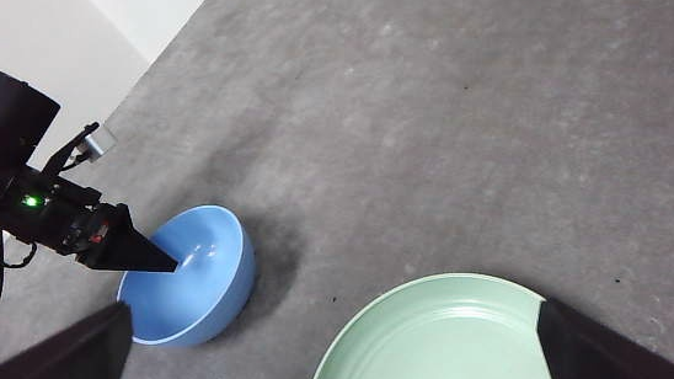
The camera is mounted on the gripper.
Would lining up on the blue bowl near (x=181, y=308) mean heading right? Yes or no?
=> No.
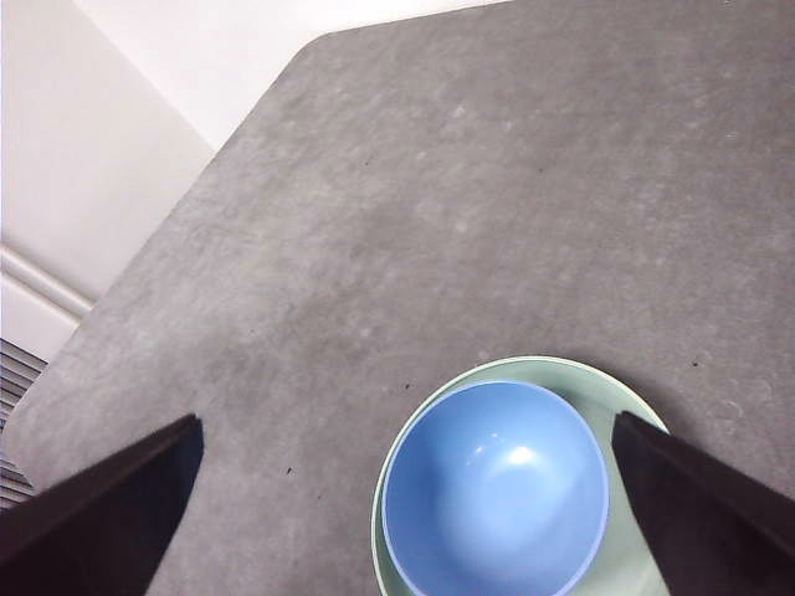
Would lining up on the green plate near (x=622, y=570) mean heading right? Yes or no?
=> Yes.
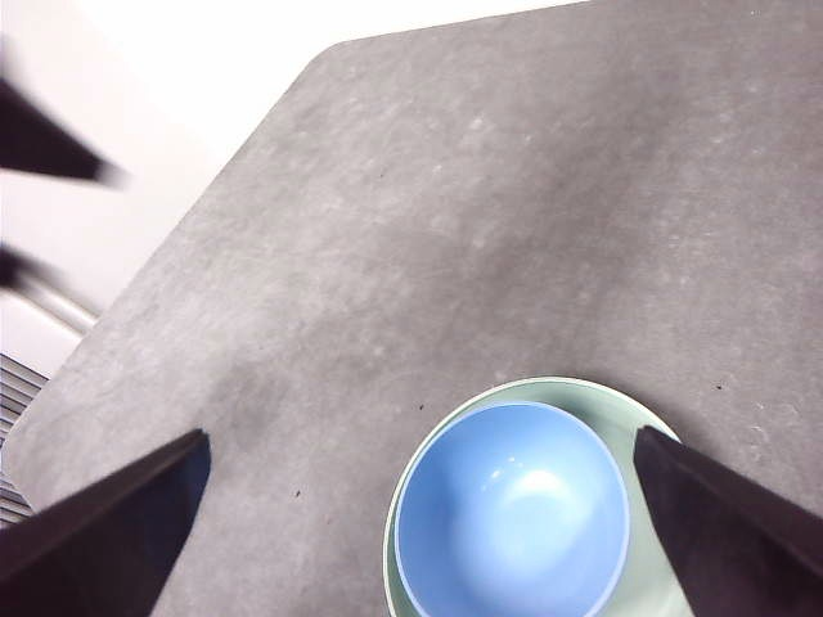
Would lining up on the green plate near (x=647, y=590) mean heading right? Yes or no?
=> Yes.
